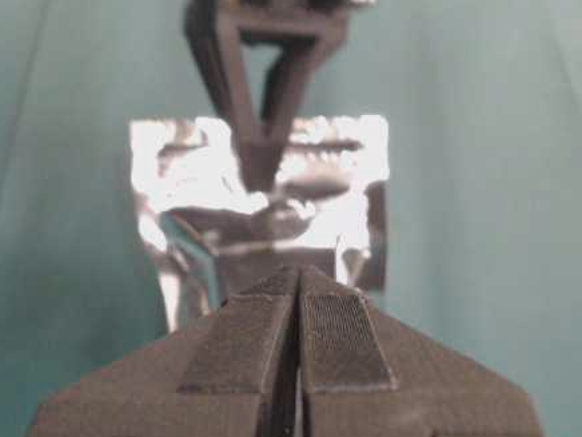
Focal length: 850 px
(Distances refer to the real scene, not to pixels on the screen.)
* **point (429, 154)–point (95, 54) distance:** 21.8 cm
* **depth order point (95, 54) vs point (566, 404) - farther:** point (95, 54)
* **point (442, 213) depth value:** 45.6 cm
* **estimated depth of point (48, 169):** 47.3 cm
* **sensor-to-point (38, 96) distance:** 51.1 cm
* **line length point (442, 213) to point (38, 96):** 24.8 cm
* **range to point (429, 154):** 48.5 cm
